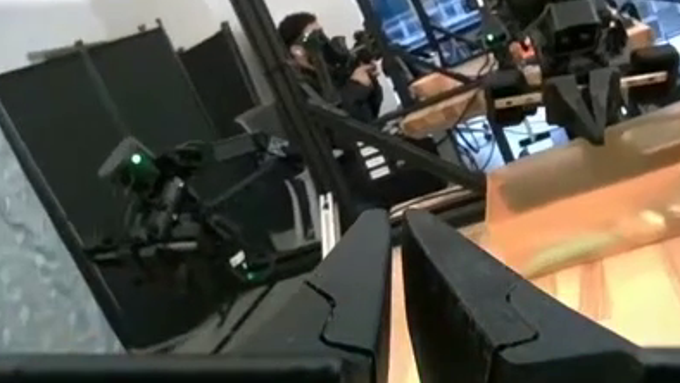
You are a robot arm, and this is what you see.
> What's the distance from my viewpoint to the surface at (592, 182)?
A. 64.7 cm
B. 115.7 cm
A
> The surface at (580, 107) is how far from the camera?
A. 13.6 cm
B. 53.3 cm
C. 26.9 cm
B
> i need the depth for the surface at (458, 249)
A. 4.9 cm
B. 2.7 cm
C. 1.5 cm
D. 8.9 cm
D
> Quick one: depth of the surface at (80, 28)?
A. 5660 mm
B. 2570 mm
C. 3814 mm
C
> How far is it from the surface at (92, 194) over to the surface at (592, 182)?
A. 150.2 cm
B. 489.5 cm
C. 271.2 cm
C
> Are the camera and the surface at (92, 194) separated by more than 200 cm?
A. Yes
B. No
A
